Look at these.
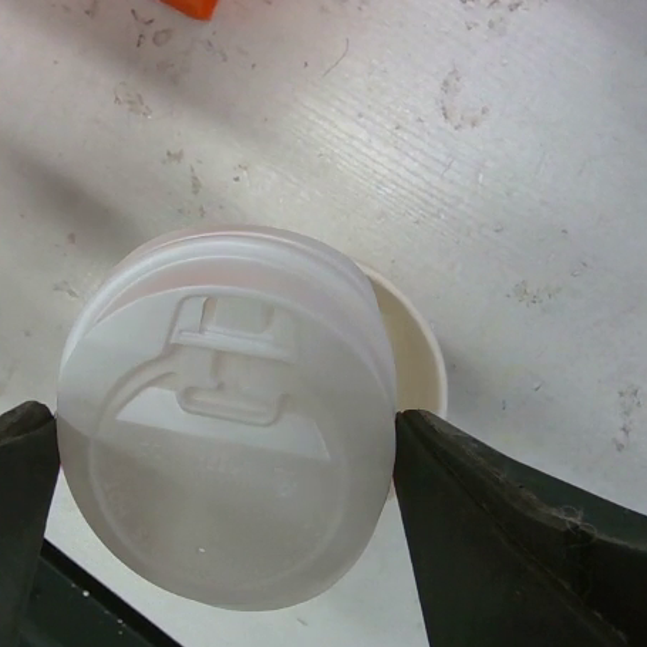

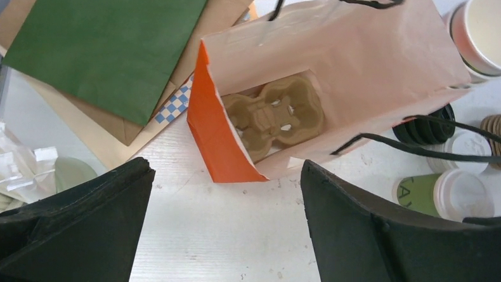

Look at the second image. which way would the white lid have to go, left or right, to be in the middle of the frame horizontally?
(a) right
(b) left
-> (b)
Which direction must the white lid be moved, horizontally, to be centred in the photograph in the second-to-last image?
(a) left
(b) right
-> (b)
